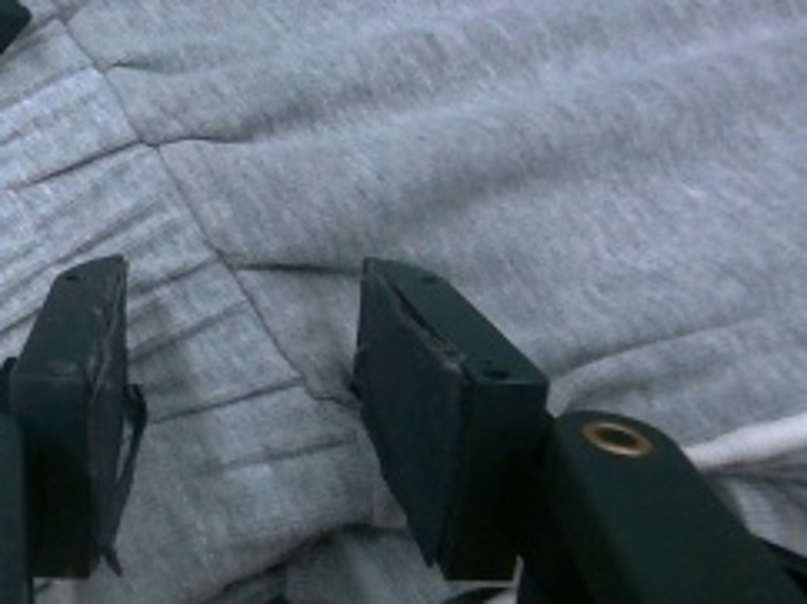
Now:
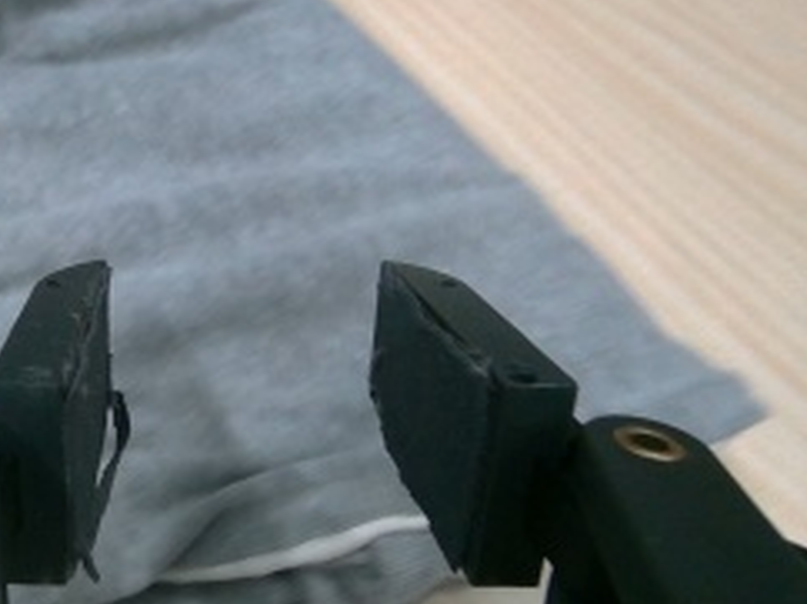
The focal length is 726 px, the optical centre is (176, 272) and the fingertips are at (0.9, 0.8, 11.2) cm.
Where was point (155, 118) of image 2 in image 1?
out of view
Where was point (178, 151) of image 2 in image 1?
out of view
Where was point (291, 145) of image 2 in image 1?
out of view
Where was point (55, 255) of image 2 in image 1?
[315, 92]
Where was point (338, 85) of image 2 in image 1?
out of view
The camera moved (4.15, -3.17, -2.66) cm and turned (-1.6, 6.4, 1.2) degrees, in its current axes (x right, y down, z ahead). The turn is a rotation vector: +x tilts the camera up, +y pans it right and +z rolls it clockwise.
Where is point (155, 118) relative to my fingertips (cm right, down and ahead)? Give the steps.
In image 1: out of view, so can't triangulate
Depth ≈ 19.4 cm
Right of the camera = (x − centre x) × depth ÷ focal length = (155 − 176) × 19.4 ÷ 726 = -0.6 cm
Down from the camera = (y − centre y) × depth ÷ focal length = (118 − 272) × 19.4 ÷ 726 = -4.1 cm
Offset = (right, down, depth) − fingertips = (-0.6, -4.1, 19.4) − (0.9, 0.8, 11.2) = (-1.5, -4.9, 8.2) cm
If I closed now, would that point be between the fingertips? no
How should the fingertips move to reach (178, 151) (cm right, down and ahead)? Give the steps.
In image 1: out of view, so can't triangulate
Depth ≈ 18.9 cm
Right of the camera = (x − centre x) × depth ÷ focal length = (178 − 176) × 18.9 ÷ 726 = 0.1 cm
Down from the camera = (y − centre y) × depth ÷ focal length = (151 − 272) × 18.9 ÷ 726 = -3.1 cm
Offset = (right, down, depth) − fingertips = (0.1, -3.1, 18.9) − (0.9, 0.8, 11.2) = (-0.8, -3.9, 7.7) cm
If I closed now, would that point be between the fingertips? no
